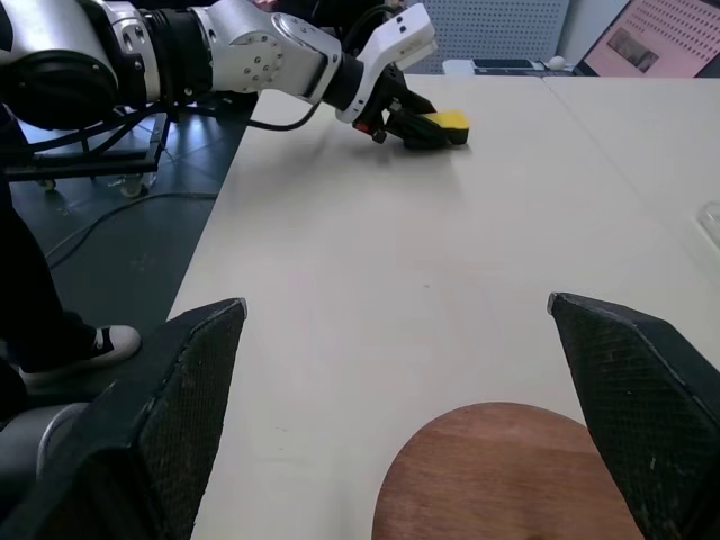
What distance separates pixel (662, 226) from the camera?

38 cm.

How far off is pixel (411, 174) from whoever took this picture?

43 cm.

Estimate the camera's range to pixel (115, 334).

116 cm.

